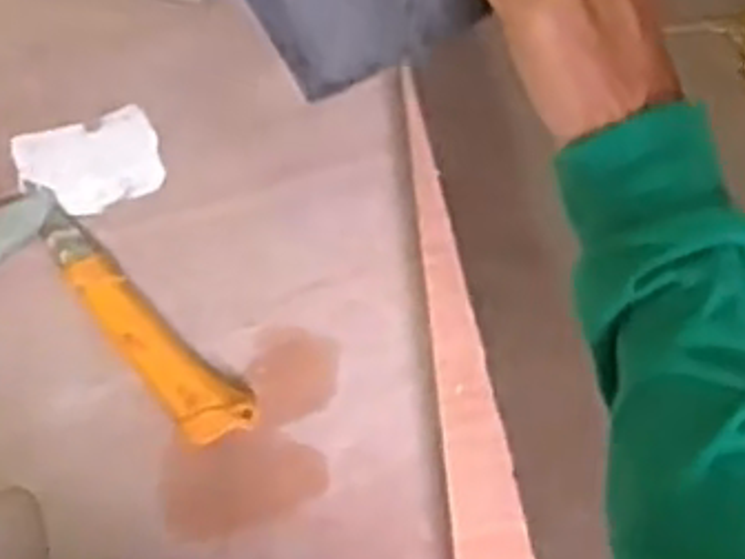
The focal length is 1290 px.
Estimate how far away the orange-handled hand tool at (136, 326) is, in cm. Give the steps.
Edge pixels: (43, 232), (246, 428)
Actual size across the view ≈ 15.4 cm
Size in the image = √((246 − 43)² + (428 − 232)²) = 282 px
Distance = focal length × actual size / size in the image = 1290 × 15.4 / 282 = 70.4 cm
